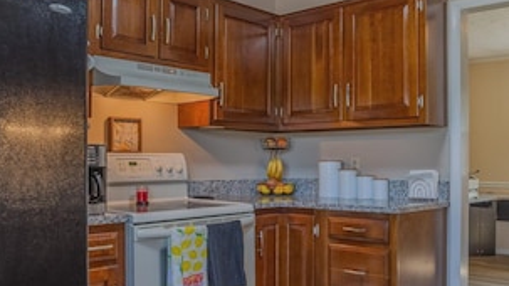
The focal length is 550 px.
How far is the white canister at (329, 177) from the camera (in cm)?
366.8
